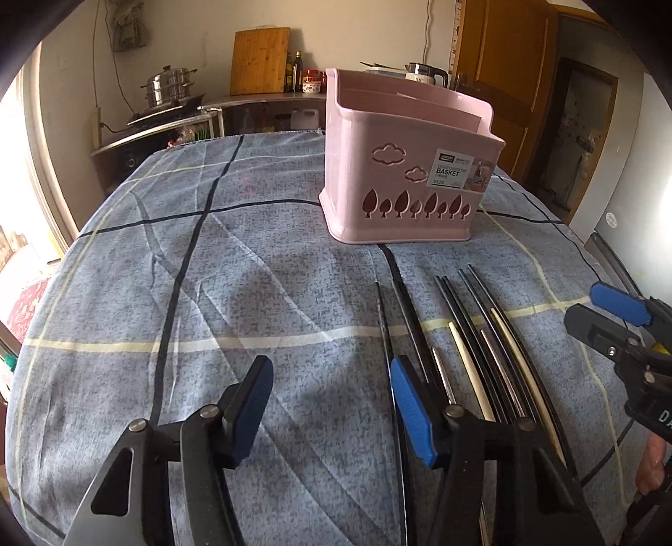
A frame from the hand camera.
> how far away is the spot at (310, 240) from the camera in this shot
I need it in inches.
Roughly 8.2 in from the viewpoint.
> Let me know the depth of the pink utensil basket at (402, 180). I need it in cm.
17.9 cm.
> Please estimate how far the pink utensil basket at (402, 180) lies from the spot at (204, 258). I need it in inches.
My estimate is 6.6 in.
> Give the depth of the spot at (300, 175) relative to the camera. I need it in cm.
Maybe 29.0 cm.
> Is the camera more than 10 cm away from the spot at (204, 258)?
yep
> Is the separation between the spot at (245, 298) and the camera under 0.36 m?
yep
